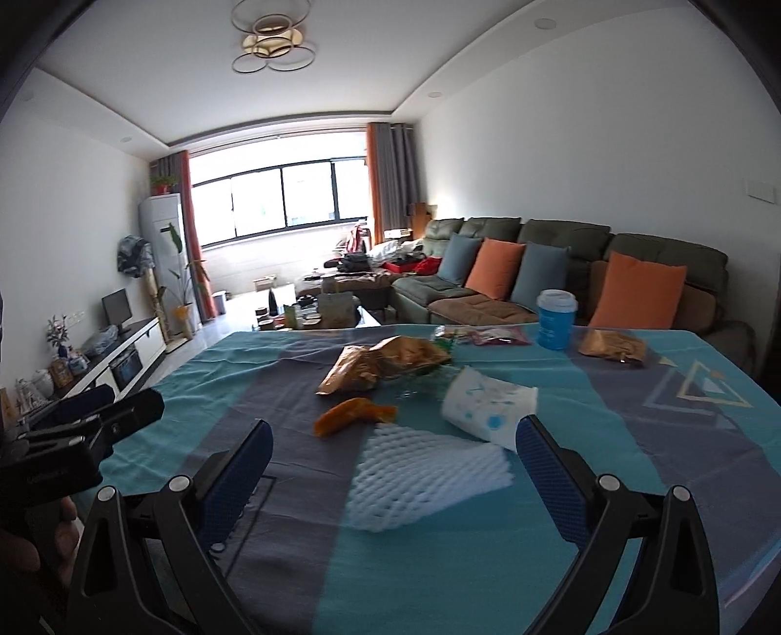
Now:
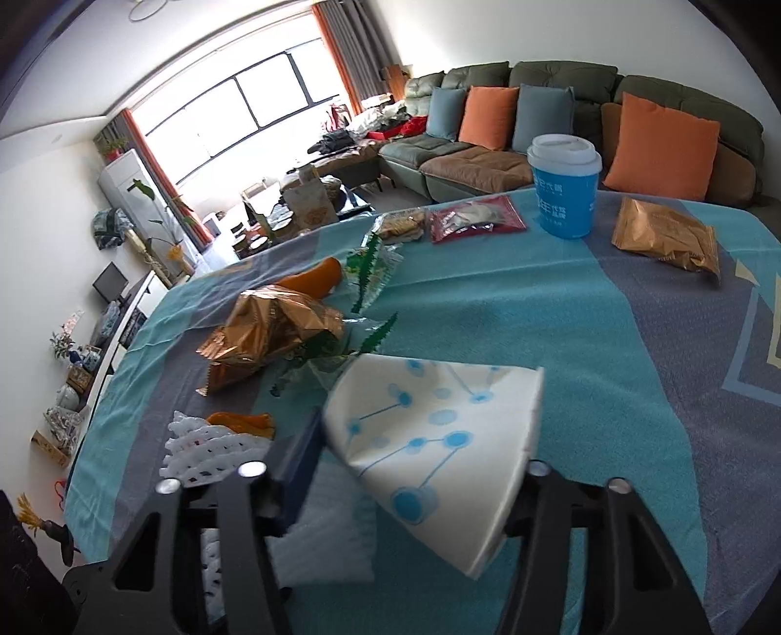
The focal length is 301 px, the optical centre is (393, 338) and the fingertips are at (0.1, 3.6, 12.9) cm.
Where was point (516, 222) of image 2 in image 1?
[525, 340]
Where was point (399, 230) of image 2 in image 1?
[455, 335]
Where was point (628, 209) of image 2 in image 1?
[592, 334]
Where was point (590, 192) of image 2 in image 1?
[569, 323]
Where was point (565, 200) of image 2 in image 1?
[555, 326]
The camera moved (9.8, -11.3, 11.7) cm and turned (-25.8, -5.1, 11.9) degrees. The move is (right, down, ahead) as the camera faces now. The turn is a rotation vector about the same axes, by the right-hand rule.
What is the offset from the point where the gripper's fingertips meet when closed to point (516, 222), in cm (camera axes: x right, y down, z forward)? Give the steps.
Same point in image 1: (525, 340)
Lens distortion: too large to triangulate
Depth by eye ≈ 22.3 cm
Right of the camera ≈ 10.3 cm
Down from the camera ≈ -9.6 cm
From the fingertips = (right, down, depth) − fingertips = (10.3, -9.6, 22.3) − (0.1, 3.6, 12.9) = (10.2, -13.2, 9.4) cm
Would the fingertips close on that exact spot? no
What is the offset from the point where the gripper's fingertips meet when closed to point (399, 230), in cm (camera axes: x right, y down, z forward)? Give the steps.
Same point in image 1: (455, 335)
Lens distortion: small
With the camera's turn undone = (455, 335) rotated by (25.8, 5.1, -11.9) degrees = (476, 169)
Disparity in x = 476 − 399 = 77 px
Pixels from centre = 476 − 393 = 83 px
Depth = (focal length × move right − pixels from centre × move ahead) ÷ disparity = (301 × 9.8 − 83 × 11.7) ÷ 77 = (2949.8 − 971.1) ÷ 77 = 1978.7 ÷ 77 = 25.7 cm
Right of the camera ≈ 0.6 cm
Down from the camera ≈ -9.6 cm
From the fingertips = (right, down, depth) − fingertips = (0.6, -9.6, 25.7) − (0.1, 3.6, 12.9) = (0.5, -13.2, 12.8) cm
Would the fingertips close on that exact spot? no
